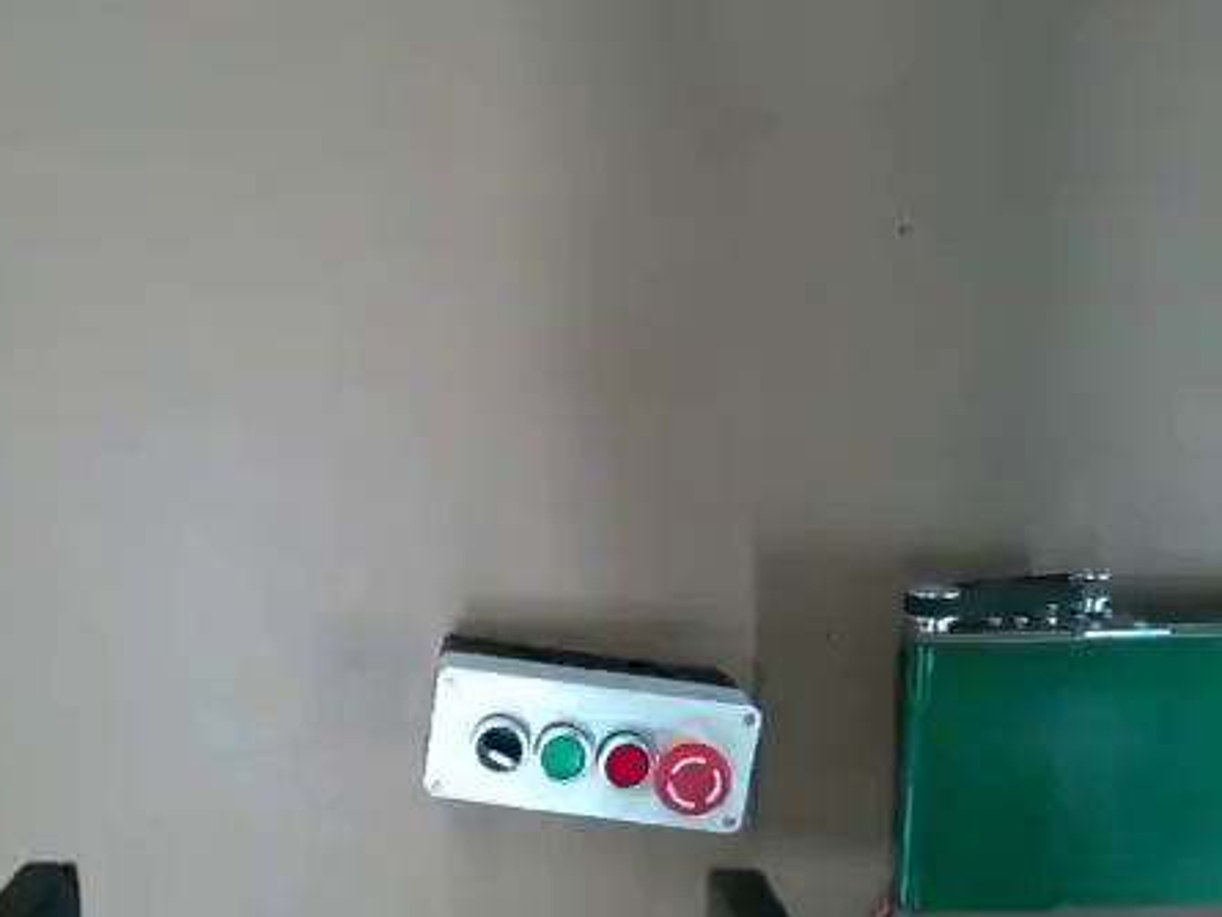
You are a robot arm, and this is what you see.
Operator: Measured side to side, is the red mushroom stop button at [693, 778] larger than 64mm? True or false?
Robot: False.
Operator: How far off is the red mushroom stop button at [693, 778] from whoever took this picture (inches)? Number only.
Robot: 21
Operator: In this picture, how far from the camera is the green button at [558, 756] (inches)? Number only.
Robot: 22
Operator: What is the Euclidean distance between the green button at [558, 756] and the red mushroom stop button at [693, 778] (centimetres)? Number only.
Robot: 7
